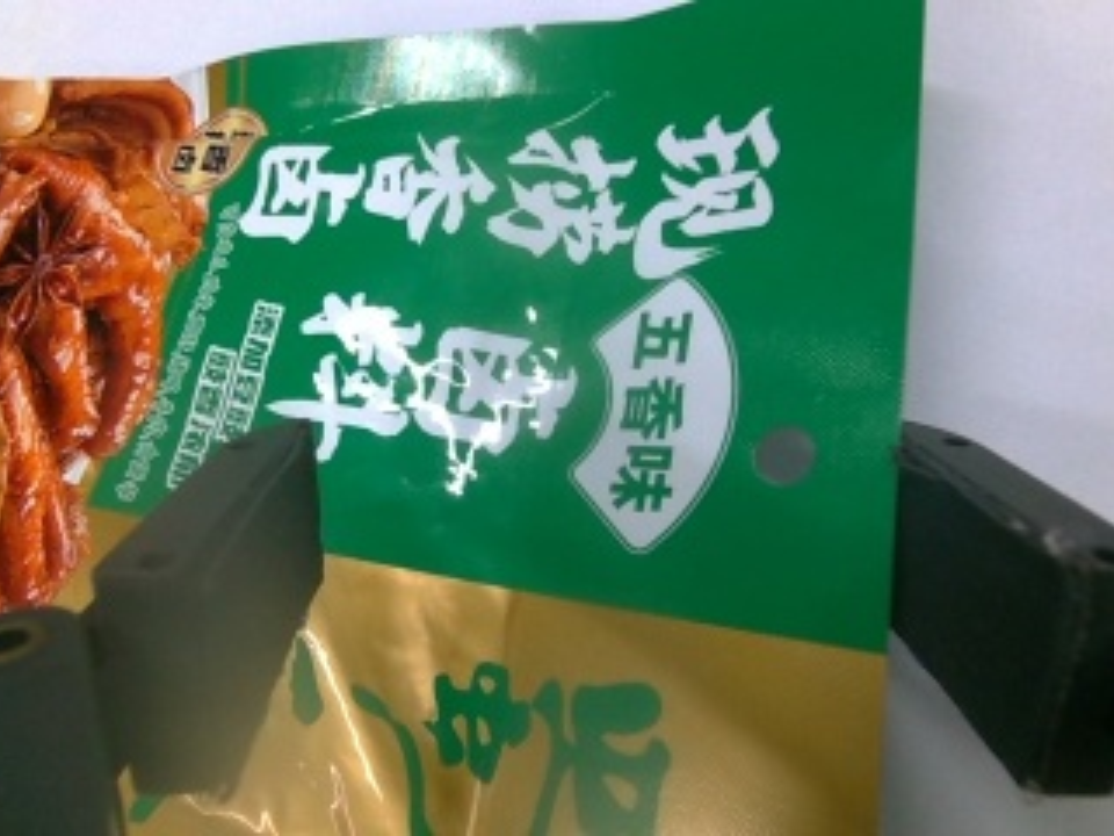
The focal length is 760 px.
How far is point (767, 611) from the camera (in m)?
0.10
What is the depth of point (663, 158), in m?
0.13
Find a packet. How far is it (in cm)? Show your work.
Pixel: (541, 269)
Edges: (120, 416), (896, 416)
Size in the image = 896 - 120 = 776 px
Actual size: about 13.1 cm
Distance from the camera = focal length * actual size / size in the image = 760 * 13.1 / 776 = 12.8 cm
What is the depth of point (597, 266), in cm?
12.5
